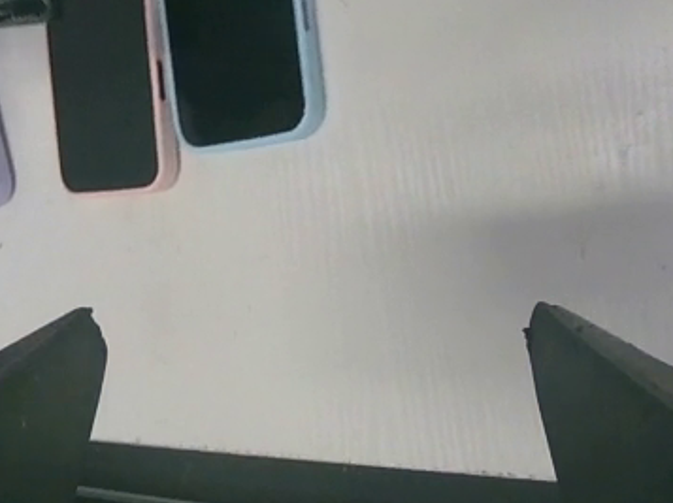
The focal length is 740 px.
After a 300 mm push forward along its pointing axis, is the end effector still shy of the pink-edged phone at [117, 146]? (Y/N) N
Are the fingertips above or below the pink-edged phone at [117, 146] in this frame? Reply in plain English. The fingertips appear below the pink-edged phone at [117, 146] in the frame.
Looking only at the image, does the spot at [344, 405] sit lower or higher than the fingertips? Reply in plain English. In the image, the spot at [344, 405] appears lower than the fingertips.
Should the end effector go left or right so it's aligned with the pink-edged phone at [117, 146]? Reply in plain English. To grasp the pink-edged phone at [117, 146], the jaws have to slide left.
